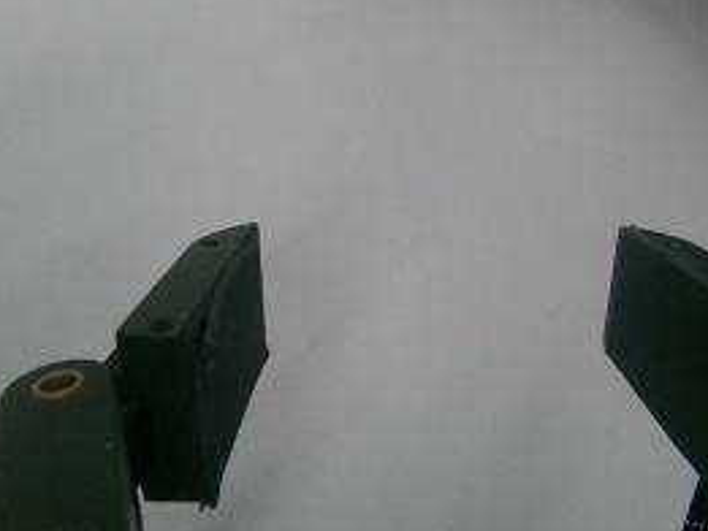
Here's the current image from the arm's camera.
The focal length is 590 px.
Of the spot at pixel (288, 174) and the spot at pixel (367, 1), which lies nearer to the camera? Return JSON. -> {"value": "spot at pixel (288, 174)"}
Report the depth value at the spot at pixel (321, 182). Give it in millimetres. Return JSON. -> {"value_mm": 192}
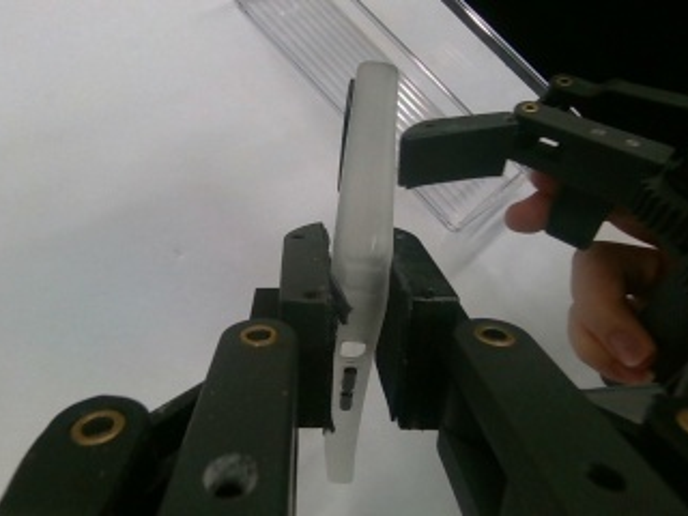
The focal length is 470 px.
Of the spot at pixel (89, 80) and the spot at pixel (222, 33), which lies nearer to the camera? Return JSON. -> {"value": "spot at pixel (89, 80)"}
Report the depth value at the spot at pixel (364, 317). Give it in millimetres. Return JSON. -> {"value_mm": 89}
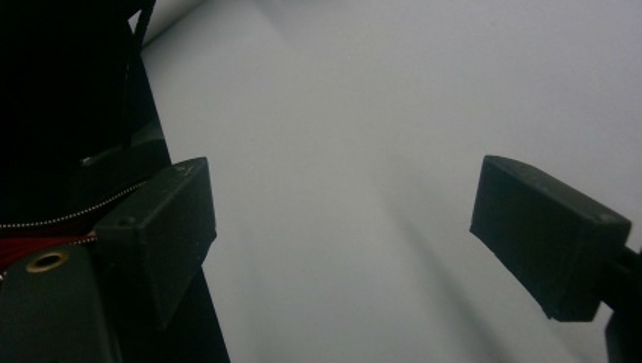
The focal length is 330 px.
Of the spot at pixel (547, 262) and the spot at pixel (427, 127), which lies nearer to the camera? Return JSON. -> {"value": "spot at pixel (547, 262)"}
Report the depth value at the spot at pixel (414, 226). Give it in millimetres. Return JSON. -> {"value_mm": 167}
